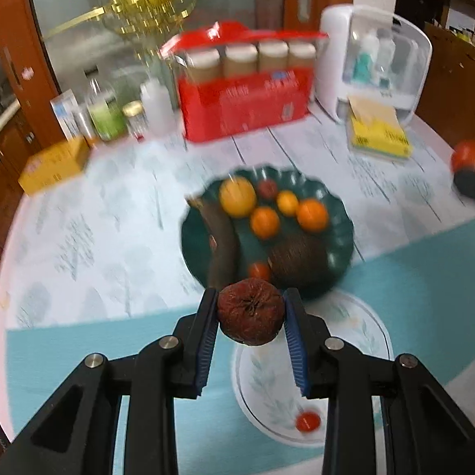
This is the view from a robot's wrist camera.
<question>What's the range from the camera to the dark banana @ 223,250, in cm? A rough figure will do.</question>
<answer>31 cm.</answer>
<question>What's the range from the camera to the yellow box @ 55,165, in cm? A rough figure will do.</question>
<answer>42 cm.</answer>
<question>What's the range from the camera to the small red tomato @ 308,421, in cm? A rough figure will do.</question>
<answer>21 cm.</answer>
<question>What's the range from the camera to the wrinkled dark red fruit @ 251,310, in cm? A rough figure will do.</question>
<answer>10 cm.</answer>
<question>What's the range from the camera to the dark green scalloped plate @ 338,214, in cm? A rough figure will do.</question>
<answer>36 cm.</answer>
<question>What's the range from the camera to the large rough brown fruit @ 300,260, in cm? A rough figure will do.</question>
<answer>28 cm.</answer>
